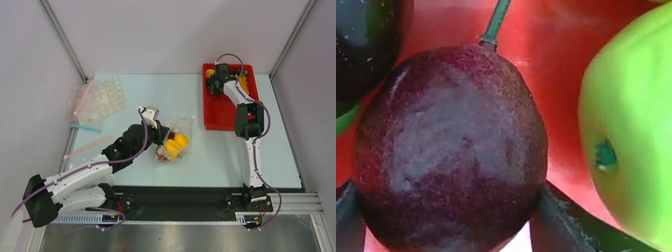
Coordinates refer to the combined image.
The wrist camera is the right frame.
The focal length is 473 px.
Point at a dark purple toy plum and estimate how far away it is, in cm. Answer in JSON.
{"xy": [452, 157], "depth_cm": 11.2}
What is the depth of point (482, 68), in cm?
12.1
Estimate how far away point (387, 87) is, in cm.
12.6
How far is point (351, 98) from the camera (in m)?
0.126
